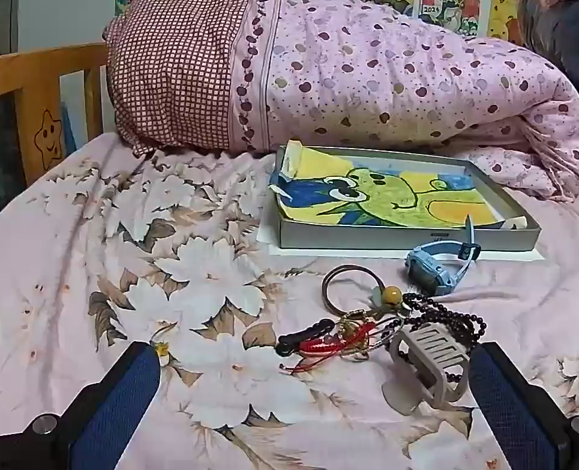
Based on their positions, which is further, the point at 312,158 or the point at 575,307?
the point at 312,158

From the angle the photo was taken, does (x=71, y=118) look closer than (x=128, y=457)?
No

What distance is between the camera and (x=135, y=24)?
22.50 inches

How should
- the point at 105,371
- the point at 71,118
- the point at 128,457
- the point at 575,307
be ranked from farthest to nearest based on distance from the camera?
1. the point at 71,118
2. the point at 575,307
3. the point at 105,371
4. the point at 128,457

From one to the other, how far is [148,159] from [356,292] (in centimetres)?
44.9

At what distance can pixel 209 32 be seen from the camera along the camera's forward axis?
0.563 meters

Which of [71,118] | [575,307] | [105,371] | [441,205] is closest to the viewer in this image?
[105,371]

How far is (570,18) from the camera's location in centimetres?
51.6

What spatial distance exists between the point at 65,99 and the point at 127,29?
0.830 meters

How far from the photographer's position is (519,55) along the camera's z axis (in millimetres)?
519

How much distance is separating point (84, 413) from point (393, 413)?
20.7 centimetres

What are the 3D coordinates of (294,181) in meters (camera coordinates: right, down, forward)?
(0.008, -0.081, 0.553)

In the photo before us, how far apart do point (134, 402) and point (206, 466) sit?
0.404ft

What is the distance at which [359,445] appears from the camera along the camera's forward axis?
0.198 m

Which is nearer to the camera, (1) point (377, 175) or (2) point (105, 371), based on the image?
(2) point (105, 371)

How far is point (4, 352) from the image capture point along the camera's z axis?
0.726 ft

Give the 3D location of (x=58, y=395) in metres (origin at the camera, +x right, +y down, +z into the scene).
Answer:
(-0.164, 0.111, 0.204)

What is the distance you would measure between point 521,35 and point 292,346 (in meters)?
1.142

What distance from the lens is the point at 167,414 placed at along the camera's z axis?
207mm

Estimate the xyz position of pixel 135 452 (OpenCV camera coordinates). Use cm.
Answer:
(-9.5, 13.0, 18.0)

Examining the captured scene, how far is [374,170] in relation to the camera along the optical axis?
60.6 cm

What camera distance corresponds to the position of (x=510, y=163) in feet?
1.949

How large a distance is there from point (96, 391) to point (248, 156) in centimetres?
57.7
